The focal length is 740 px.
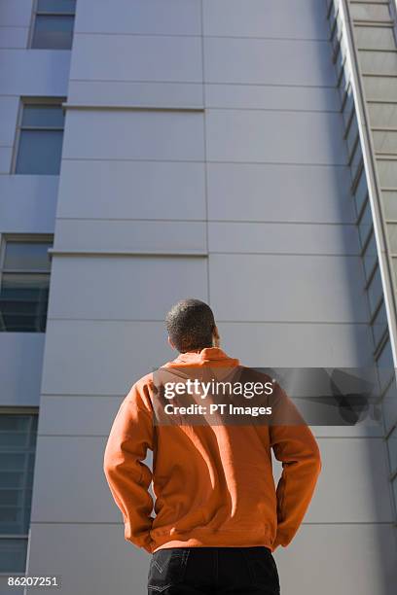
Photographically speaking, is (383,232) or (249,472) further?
(383,232)

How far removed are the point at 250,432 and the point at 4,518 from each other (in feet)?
23.0

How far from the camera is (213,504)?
313 centimetres

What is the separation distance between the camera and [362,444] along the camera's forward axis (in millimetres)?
9594

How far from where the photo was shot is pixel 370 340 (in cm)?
1037

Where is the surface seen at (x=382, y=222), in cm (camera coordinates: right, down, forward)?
(255, -104, 1032)

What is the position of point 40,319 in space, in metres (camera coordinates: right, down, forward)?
(-2.34, 0.32, 11.01)

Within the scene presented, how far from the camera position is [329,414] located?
9734 mm

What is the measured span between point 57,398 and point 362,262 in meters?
4.80

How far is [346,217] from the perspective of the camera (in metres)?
11.5

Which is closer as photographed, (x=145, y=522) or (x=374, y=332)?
(x=145, y=522)

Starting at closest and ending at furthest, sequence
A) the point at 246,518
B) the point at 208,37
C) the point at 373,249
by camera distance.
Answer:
the point at 246,518
the point at 373,249
the point at 208,37

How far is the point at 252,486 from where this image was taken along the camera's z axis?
10.4 feet

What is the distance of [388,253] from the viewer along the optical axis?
10.1 metres

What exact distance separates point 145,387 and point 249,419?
1.66 feet

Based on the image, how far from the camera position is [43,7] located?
14523 millimetres

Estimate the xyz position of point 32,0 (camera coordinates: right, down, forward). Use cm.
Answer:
(-323, -579, 1450)

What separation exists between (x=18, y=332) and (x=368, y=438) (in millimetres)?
5128

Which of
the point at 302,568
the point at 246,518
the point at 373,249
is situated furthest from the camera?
the point at 373,249

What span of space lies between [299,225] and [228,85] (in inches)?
121

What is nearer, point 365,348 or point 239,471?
point 239,471

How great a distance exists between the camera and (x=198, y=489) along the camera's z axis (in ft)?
10.4

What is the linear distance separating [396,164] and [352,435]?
406cm
